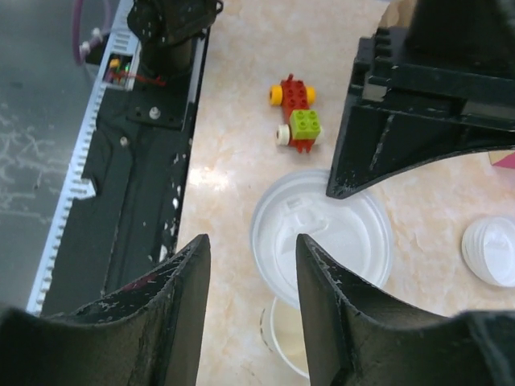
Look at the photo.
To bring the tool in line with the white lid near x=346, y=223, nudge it right.
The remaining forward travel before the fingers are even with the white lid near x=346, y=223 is 0.054 metres.
